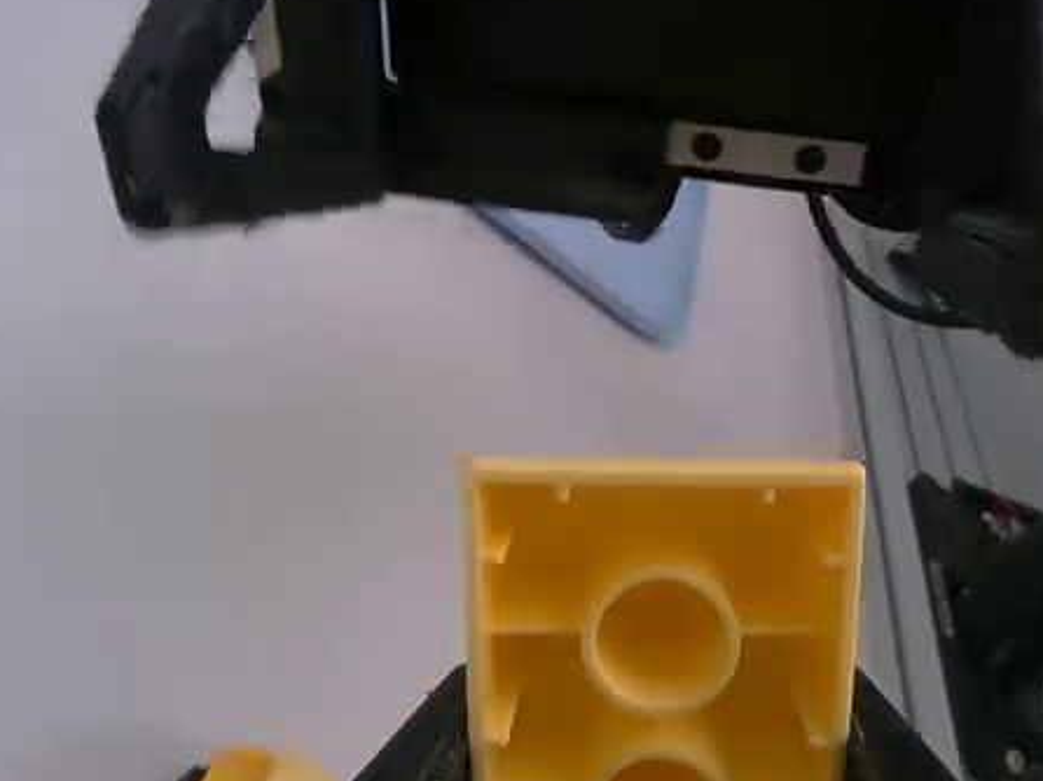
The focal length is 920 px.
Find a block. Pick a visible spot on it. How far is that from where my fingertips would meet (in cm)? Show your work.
Where the fingertips would meet: pixel (646, 716), depth ~ 9.5 cm
Block: pixel (660, 609), depth ~ 8.1 cm
Ahead = object depth - fingertip depth = 8.1 - 9.5 = -1.4 cm
Right of the fingertips ~ 0.1 cm
Down from the fingertips ~ -1.5 cm
Total distance = sqrt(ahead**2 + right**2 + down**2) = sqrt((-1.4)**2 + 0.1**2 + (-1.5)**2) = 2.1 cm
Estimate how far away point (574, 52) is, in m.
0.162
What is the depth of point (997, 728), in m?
0.456
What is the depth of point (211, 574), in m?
0.270
